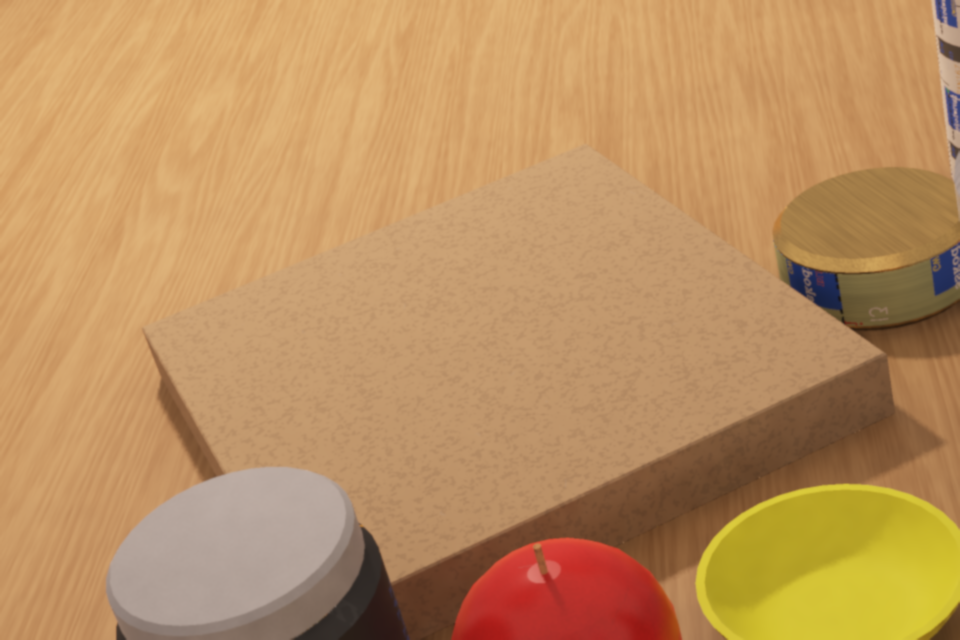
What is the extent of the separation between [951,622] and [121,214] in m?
0.588

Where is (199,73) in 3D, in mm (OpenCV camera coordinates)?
(-189, -166, 1173)

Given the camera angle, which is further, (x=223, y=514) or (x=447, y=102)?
(x=447, y=102)

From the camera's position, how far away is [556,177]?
84.8cm

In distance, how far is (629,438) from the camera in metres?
0.649

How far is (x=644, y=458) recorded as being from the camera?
0.637m

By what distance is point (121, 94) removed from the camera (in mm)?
1175

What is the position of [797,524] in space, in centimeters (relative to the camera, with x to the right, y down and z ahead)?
(11.1, 7.1, 60.8)

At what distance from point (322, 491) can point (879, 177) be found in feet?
1.135

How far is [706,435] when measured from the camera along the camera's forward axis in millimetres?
640

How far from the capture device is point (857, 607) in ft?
1.903

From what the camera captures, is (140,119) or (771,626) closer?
(771,626)

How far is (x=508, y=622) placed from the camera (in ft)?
1.720

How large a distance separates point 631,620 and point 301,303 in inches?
12.62

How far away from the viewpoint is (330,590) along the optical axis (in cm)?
48.9

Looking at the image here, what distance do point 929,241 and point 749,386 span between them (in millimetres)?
108

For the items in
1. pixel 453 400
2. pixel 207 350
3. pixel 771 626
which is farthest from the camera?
pixel 207 350
